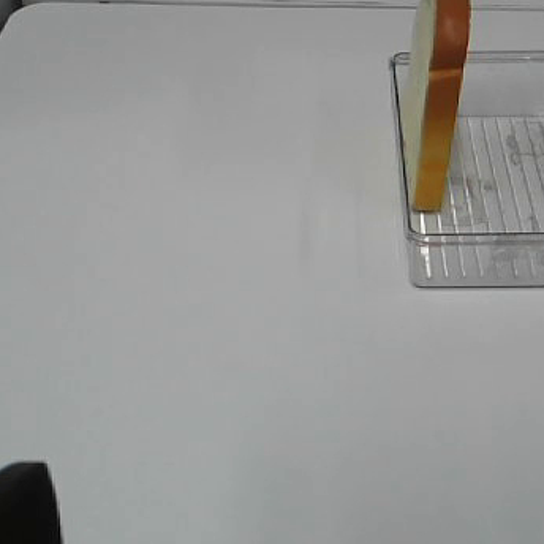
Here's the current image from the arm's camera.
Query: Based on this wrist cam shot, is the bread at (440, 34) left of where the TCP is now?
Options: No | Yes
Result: No
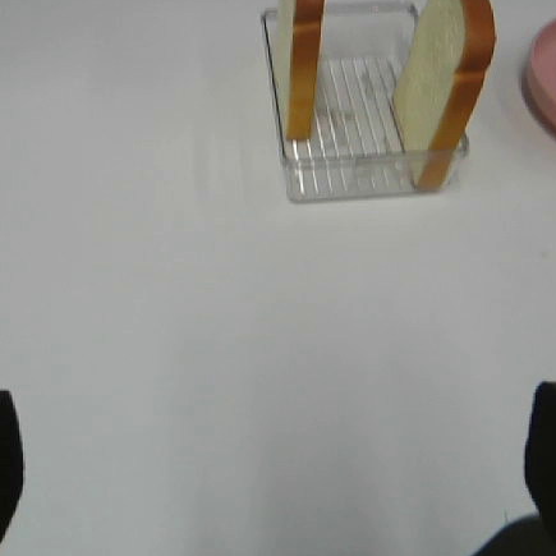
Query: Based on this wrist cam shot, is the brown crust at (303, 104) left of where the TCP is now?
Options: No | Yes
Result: No
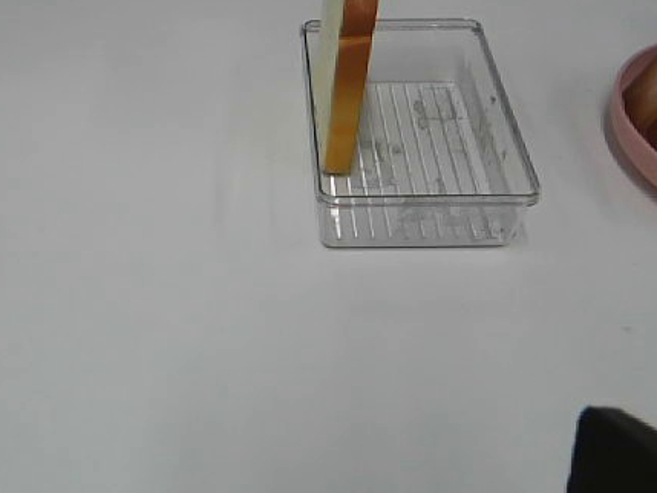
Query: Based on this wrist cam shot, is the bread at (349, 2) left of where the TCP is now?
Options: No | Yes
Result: No
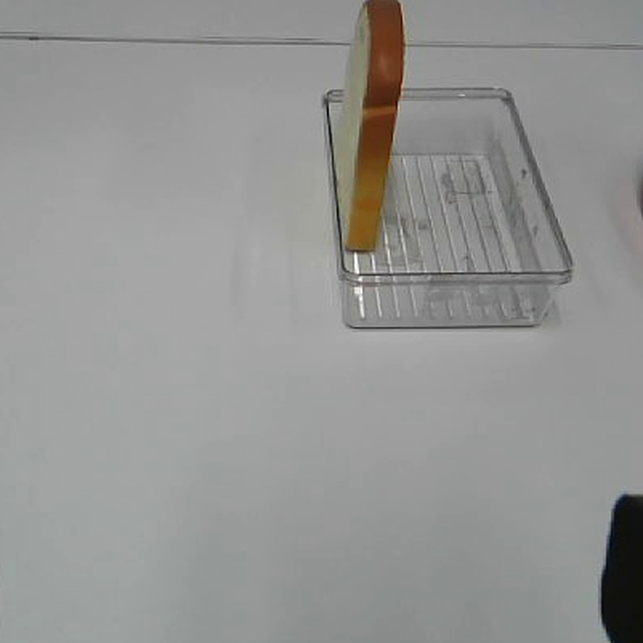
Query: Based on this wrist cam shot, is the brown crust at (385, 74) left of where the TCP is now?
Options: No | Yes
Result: No
